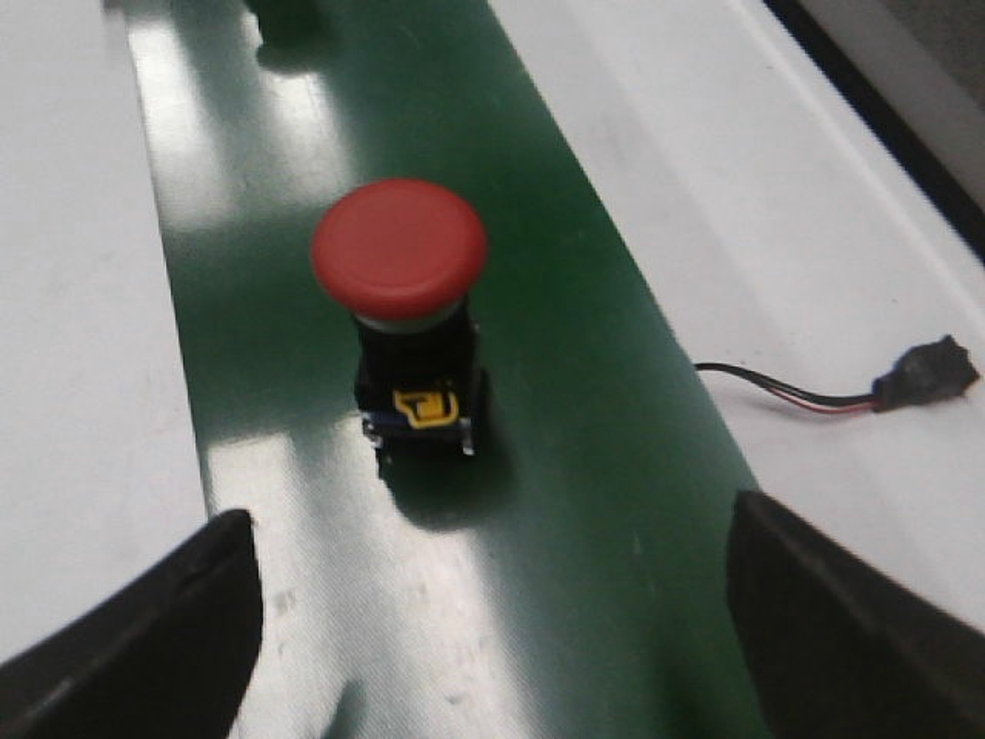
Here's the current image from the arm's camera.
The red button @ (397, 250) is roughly 0.029 m across.
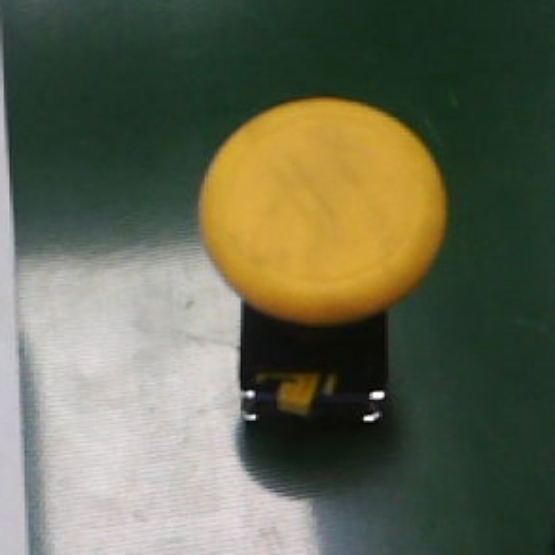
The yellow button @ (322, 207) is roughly 0.035 m across.
